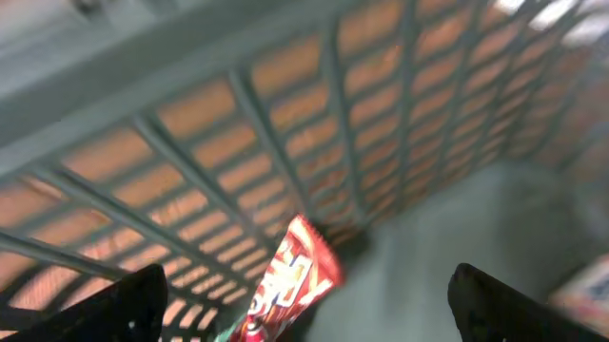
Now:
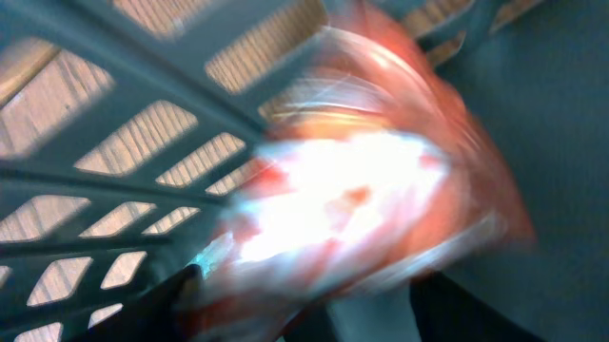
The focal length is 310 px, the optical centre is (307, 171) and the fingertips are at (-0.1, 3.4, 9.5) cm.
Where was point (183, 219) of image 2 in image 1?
[238, 296]
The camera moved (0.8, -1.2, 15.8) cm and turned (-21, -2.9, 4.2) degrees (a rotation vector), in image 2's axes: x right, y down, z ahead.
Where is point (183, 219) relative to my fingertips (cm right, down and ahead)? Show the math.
Same point in image 1: (238, 296)
Lens distortion: small
With the camera's turn undone = (238, 296) rotated by (21, 2.9, -4.2) degrees = (263, 179)
Shift in x = 263 - 183 = 80 px
Pixels from centre = 263 - 307 = -44 px
Depth = (focal length * move right - pixels from centre * move ahead) / shift = (310 * 0.8 - (-44) * 15.8) / 80 = (248 - (-695.2)) / 80 = 943.2 / 80 = 11.8 cm
Right of the camera = (x - centre x) * depth / focal length = (183 - 307) * 11.8 / 310 = -4.7 cm
Down from the camera = (y - centre y) * depth / focal length = (219 - 171) * 11.8 / 310 = 1.8 cm
From the fingertips = (right, down, depth) - fingertips = (-4.7, 1.8, 11.8) - (-0.1, 3.4, 9.5) = (-4.6, -1.6, 2.3) cm
Between the fingers? no
